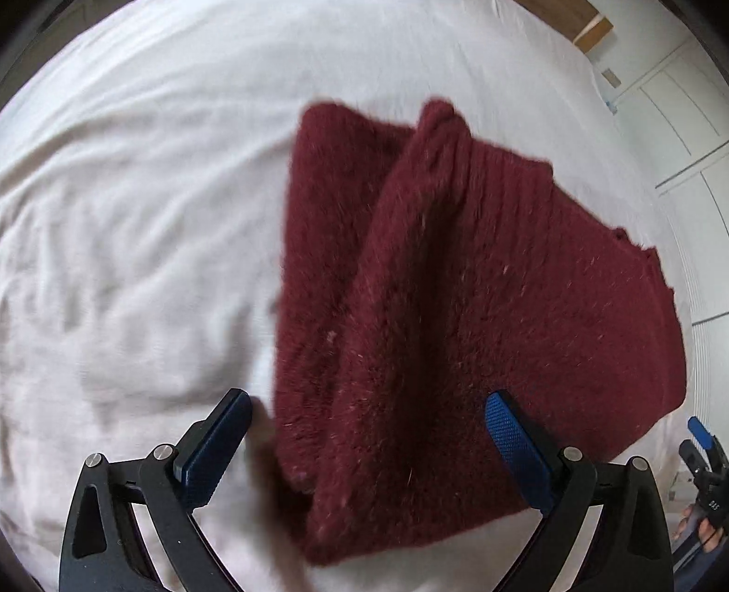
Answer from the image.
From where this photo was taken, how far away is pixel column 361, row 381 in centimeters? Return JSON.
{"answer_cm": 10.3}
Would you say pixel column 572, row 157 sits under 60 cm away from the camera? Return JSON.
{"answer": true}
pixel column 343, row 92 vs pixel column 310, row 393, which is further away
Return JSON.
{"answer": "pixel column 343, row 92"}
depth of pixel column 328, row 236
(Unit: centimeters) Return JSON.
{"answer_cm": 12.1}
Depth to pixel column 418, row 73, please. (Unit: centimeters) Return JSON.
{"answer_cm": 21.3}
How distant is pixel column 399, row 66 from pixel column 343, row 92 in centimeters? Return JSON.
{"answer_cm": 9.0}
Estimate, in the real 3D scene, the distance from pixel column 328, row 236 to pixel column 361, row 381. (Unit: centimeters) Return JSON.
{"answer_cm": 6.1}
What's the straight distance from pixel column 572, row 157 over to pixel column 310, row 393 in centimeters? Return JSON.
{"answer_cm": 36.5}
